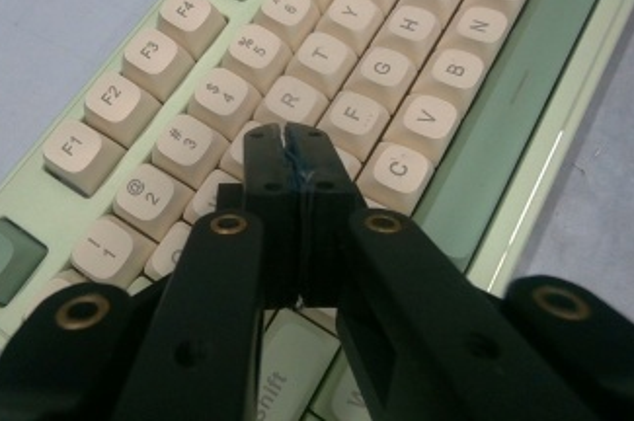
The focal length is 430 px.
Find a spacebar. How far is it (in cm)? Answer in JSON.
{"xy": [465, 191], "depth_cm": 11.4}
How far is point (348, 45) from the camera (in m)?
0.14
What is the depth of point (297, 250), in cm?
8.7
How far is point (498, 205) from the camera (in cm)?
12.0
